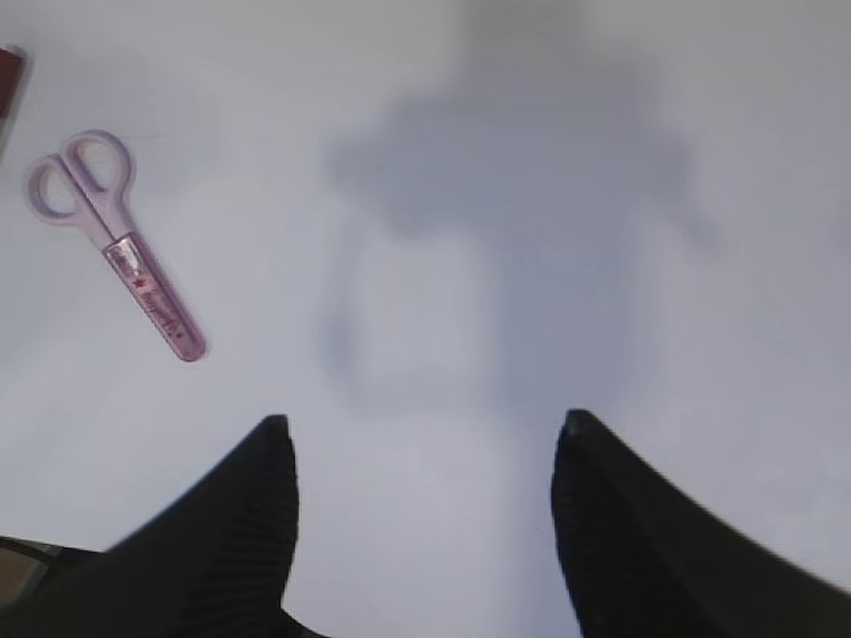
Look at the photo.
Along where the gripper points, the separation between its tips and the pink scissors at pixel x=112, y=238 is 20.8 cm.
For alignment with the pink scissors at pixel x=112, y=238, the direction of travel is left.
